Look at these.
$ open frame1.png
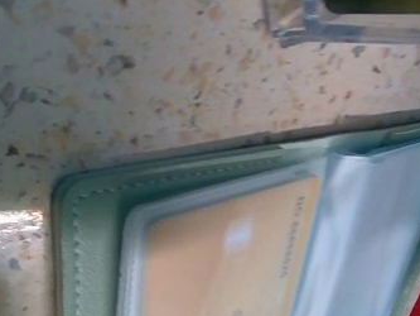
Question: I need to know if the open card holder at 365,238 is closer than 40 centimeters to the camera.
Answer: yes

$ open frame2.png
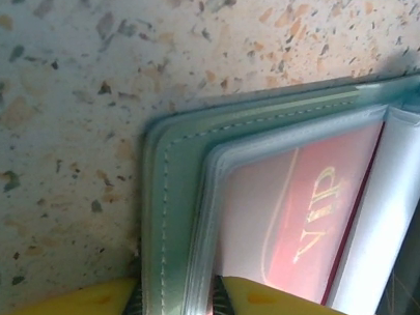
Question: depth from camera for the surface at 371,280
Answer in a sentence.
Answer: The distance from the camera to the surface at 371,280 is 13.3 centimeters.

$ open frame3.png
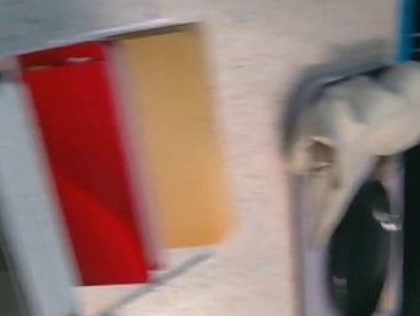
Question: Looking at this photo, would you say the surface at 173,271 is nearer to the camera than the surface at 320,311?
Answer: yes

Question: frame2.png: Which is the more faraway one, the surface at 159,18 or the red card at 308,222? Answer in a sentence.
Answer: Out of the surface at 159,18 and the red card at 308,222, the one further from the camera is the red card at 308,222.

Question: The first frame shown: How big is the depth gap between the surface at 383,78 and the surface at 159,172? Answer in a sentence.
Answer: Measured from the camera, the surface at 383,78 sits behind the surface at 159,172 by 4.3 centimeters.

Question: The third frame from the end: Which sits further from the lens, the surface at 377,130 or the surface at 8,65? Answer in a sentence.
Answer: Between the surface at 377,130 and the surface at 8,65, the one that lies farther from the camera is the surface at 377,130.

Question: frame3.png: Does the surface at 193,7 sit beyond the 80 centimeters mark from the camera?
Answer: no

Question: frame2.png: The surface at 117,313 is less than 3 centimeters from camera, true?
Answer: no

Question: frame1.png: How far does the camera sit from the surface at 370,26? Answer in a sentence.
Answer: The camera's distance to the surface at 370,26 comes out to 10.0 centimeters.

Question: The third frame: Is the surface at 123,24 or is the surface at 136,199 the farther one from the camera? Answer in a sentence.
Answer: Between the surface at 123,24 and the surface at 136,199, the greater distance from the camera belongs to the surface at 123,24.

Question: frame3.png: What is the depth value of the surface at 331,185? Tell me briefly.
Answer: The surface at 331,185 sits 39.6 centimeters from the camera.

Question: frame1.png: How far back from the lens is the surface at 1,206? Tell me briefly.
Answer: The depth of the surface at 1,206 is 8.4 centimeters.

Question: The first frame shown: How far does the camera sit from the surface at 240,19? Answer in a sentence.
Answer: The surface at 240,19 has a depth from the camera of 10.4 centimeters.

